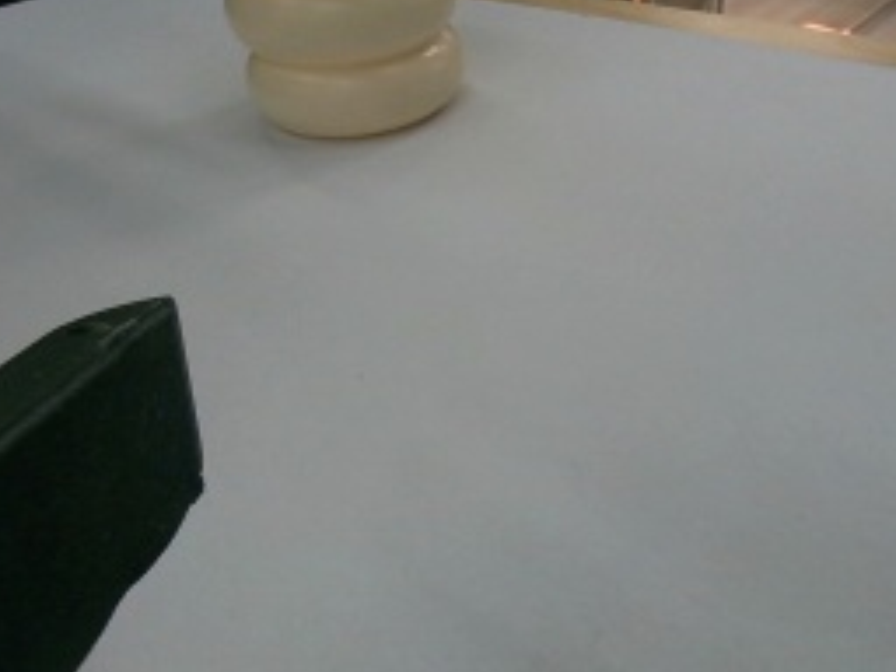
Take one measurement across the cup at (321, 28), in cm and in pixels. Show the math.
Real size ≈ 9.3 cm
Edges: (236, 28), (453, 28)
Size in pixels = 453 − 236 = 217 px
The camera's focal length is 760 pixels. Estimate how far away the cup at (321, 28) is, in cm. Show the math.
Depth = focal length × real size / size in pixels = 760 × 9.3 / 217 = 32.6 cm
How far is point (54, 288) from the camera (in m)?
0.264
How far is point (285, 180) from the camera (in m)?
0.318
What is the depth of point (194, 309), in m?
0.250
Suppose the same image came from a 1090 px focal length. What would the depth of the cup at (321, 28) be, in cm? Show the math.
Depth = focal length × real size / size in pixels = 1090 × 9.3 / 217 = 46.7 cm
